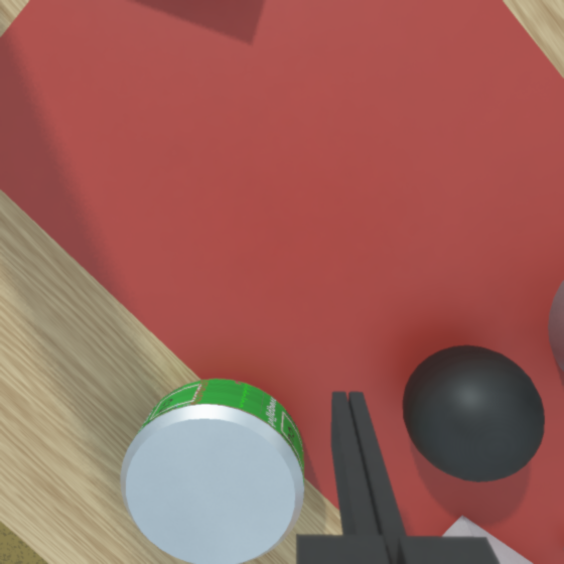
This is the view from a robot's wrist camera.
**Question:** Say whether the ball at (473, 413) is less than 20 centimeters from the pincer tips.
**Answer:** Yes

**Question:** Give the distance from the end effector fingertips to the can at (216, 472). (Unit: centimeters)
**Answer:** 9.1 centimeters

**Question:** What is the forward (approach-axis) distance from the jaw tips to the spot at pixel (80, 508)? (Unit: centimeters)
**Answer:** 8.4 centimeters

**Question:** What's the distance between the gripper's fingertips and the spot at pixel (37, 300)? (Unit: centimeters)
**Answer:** 16.7 centimeters

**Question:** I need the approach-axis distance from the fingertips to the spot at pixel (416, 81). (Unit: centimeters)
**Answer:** 8.7 centimeters

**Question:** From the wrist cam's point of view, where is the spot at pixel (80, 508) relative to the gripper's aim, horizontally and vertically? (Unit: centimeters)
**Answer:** 13.4 centimeters to the left, then 10.8 centimeters down

